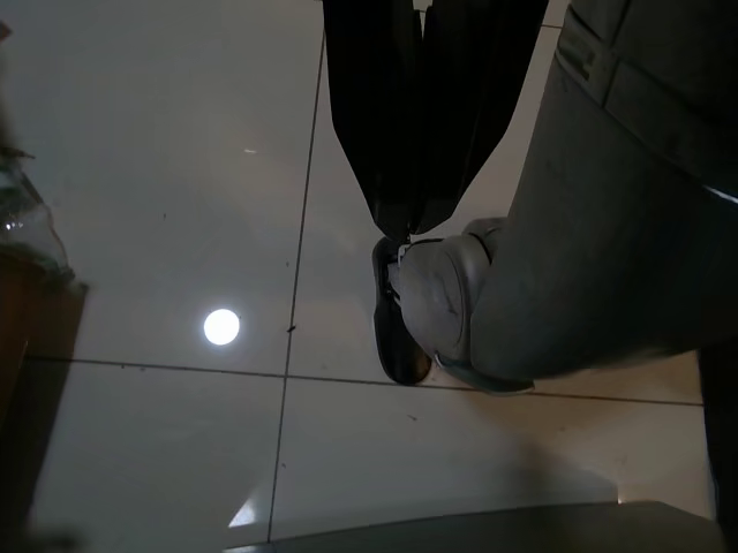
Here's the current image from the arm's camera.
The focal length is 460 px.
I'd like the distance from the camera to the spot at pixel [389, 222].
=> approx. 9.0 centimeters
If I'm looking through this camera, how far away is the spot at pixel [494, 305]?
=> approx. 19.4 centimeters
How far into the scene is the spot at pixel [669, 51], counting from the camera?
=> approx. 9.8 centimeters
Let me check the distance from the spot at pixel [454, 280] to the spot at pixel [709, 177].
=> approx. 12.9 centimeters
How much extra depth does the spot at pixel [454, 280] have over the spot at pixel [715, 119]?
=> approx. 12.8 centimeters
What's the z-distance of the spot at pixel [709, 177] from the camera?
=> approx. 10.6 centimeters
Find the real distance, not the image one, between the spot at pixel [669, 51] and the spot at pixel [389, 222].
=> approx. 7.3 centimeters
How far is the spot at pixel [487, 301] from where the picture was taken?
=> approx. 19.9 centimeters
